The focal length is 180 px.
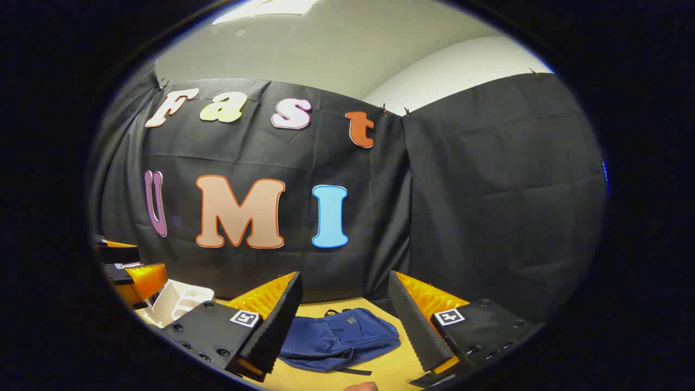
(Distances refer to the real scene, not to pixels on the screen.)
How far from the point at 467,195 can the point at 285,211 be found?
0.837 m

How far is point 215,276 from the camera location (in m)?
0.461

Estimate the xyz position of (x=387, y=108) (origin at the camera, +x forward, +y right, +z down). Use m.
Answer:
(1.457, 0.399, -1.025)

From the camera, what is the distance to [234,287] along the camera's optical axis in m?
0.497

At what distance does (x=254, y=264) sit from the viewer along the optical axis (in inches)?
21.97

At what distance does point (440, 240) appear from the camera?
776 millimetres

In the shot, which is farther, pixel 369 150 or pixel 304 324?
pixel 369 150

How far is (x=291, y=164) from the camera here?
2.369 ft

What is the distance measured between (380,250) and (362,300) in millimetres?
316

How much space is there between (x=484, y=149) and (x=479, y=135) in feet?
0.332

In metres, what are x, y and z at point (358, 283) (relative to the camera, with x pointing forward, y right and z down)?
(0.768, 0.055, 0.463)

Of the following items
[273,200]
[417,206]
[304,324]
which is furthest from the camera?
[417,206]

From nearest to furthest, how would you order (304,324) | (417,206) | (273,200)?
(304,324) → (273,200) → (417,206)

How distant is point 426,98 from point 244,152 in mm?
1368

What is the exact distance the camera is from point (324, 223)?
740 millimetres

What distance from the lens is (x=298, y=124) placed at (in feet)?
2.572

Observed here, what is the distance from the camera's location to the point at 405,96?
50.19 inches

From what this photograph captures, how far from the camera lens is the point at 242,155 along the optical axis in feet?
2.032

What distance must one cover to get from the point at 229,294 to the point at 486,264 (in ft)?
3.602

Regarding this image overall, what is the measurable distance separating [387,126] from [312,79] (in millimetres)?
1227

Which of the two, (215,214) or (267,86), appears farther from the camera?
(267,86)

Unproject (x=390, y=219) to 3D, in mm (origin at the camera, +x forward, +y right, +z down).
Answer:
(906, 229, 114)

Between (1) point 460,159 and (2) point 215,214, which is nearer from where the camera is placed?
(2) point 215,214
